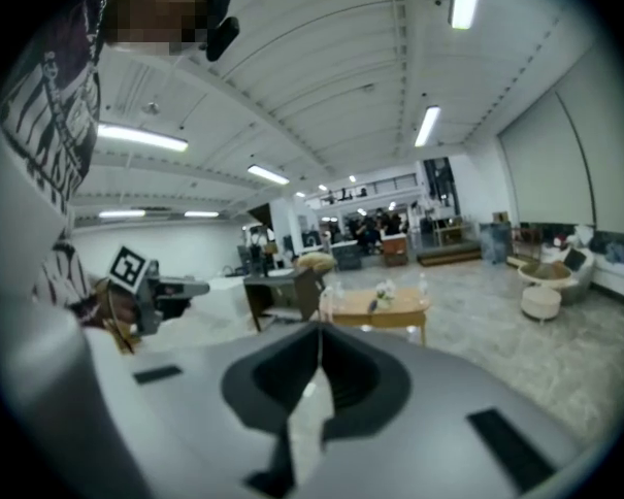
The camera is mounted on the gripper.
Question: Straight-line distance, the surface at <272, 146> to the surface at <314, 285>? Reply in plain English.
Answer: The Euclidean distance from the surface at <272, 146> to the surface at <314, 285> measures 2.54m.

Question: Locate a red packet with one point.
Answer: I can't answer that: there isn't a red packet in the photo.

